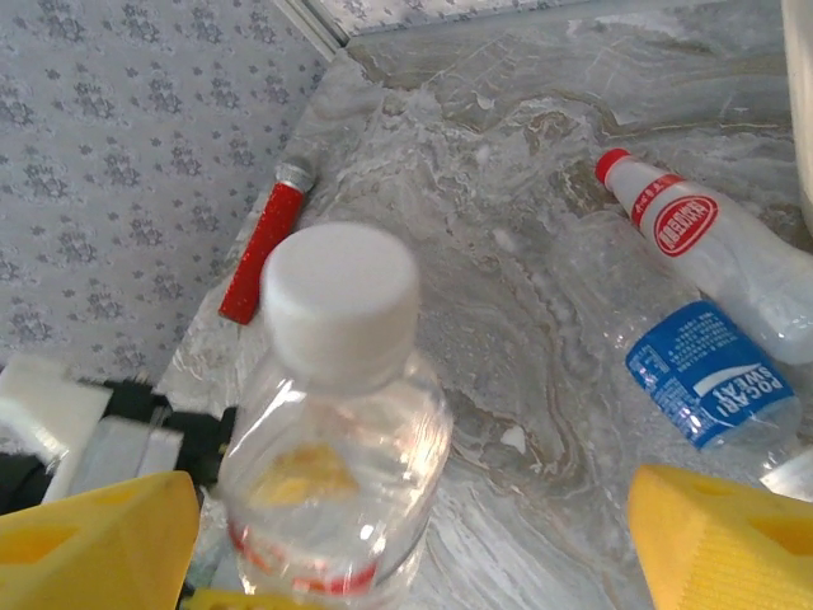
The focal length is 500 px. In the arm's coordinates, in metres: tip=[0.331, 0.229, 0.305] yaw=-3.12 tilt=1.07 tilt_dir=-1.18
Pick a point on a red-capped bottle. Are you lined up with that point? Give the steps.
Red-capped bottle: pixel (699, 235)
Where the gripper would land, going straight down: (674, 553)
Offset right in the image ~ 0.069 m
Offset up in the image ~ 0.171 m
Image right, in the arm's axes = (cos(yaw), sin(yaw)) = (cos(-3.12), sin(-3.12)) = (-1.000, -0.022)
Image up, in the arm's axes = (-sin(yaw), cos(yaw)) = (0.022, -1.000)
Move = offset right * image right + offset up * image up = 0.069 * (-1.000, -0.022) + 0.171 * (0.022, -1.000) = (-0.065, -0.173) m
New position = tip + move = (0.331, 0.229) + (-0.065, -0.173) = (0.266, 0.056) m
Distance to move = sqrt((-0.065)**2 + (-0.173)**2) = 0.185 m
Lined up (within 0.02 m)? 0.185 >= 0.02, so no
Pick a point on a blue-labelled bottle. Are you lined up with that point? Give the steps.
Blue-labelled bottle: pixel (712, 381)
Where the gripper would land, going straight down: (674, 553)
Offset right in the image ~ 0.050 m
Offset up in the image ~ 0.079 m
Image right, in the arm's axes = (cos(yaw), sin(yaw)) = (cos(-3.12), sin(-3.12)) = (-1.000, -0.022)
Image up, in the arm's axes = (-sin(yaw), cos(yaw)) = (0.022, -1.000)
Move = offset right * image right + offset up * image up = 0.050 * (-1.000, -0.022) + 0.079 * (0.022, -1.000) = (-0.048, -0.080) m
New position = tip + move = (0.331, 0.229) + (-0.048, -0.080) = (0.283, 0.149) m
Distance to move = sqrt((-0.048)**2 + (-0.080)**2) = 0.093 m
Lined up (within 0.02 m)? 0.093 >= 0.02, so no
